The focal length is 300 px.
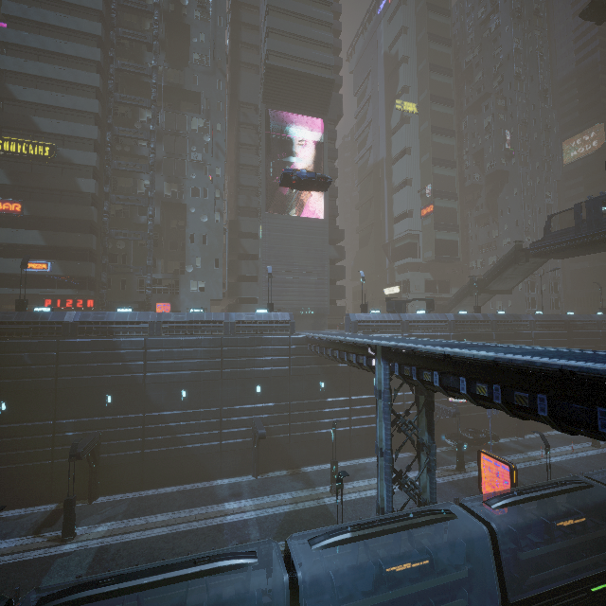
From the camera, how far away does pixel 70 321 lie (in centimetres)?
2372

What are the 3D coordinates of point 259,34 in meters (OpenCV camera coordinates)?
(-6.23, -38.82, 43.81)

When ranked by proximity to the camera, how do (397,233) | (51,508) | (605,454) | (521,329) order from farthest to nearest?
1. (397,233)
2. (521,329)
3. (605,454)
4. (51,508)

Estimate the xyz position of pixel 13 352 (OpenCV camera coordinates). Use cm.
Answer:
(-2115, 364, 2216)

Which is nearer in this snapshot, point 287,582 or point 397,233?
point 287,582

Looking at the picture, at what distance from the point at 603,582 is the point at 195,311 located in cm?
2942

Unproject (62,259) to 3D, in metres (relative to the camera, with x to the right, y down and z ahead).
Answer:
(-25.13, -4.51, 31.72)

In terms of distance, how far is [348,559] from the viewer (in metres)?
12.2

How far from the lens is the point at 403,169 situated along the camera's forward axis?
5706 centimetres

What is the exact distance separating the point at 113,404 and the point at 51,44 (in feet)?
126

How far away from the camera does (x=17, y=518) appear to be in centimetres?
2053

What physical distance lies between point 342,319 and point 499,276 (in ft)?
68.2

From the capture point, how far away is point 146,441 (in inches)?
945

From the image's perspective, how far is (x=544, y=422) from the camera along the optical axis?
8.41 meters

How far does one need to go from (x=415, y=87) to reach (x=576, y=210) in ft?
144

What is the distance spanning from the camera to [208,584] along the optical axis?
10.7 metres

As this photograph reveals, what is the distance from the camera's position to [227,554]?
1038 centimetres

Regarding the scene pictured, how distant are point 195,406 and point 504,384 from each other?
23.0 m

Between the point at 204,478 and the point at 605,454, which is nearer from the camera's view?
the point at 204,478

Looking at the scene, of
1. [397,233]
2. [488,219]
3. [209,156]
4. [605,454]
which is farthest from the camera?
[488,219]

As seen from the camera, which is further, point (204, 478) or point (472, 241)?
point (472, 241)

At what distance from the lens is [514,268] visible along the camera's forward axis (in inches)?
1428

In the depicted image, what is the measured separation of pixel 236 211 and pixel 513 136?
180 feet
